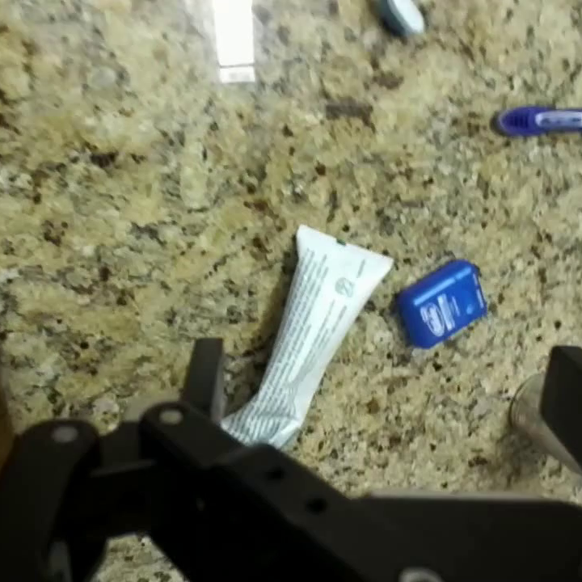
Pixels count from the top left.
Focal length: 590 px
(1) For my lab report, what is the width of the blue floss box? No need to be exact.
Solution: That'd be about 6 cm.
